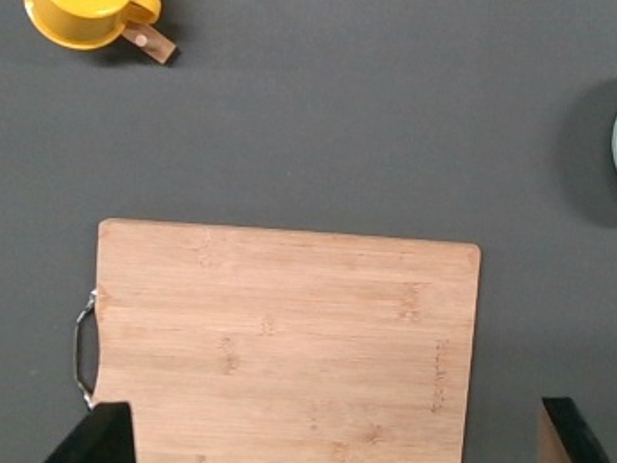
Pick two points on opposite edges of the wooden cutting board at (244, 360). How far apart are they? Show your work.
True span ≈ 32.8 cm
Edges: (100, 352), (470, 375)
Apparent span = sqrt((470 - 100)^2 + (375 - 352)^2) = 371 px
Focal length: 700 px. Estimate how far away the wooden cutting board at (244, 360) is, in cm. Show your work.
Depth = focal length * true span / apparent span = 700 * 32.8 / 371 = 61.9 cm
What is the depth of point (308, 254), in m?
0.605
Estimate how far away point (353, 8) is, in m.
0.602
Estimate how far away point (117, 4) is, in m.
0.494
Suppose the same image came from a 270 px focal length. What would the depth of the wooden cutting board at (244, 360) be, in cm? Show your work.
Depth = focal length * true span / apparent span = 270 * 32.8 / 371 = 23.9 cm
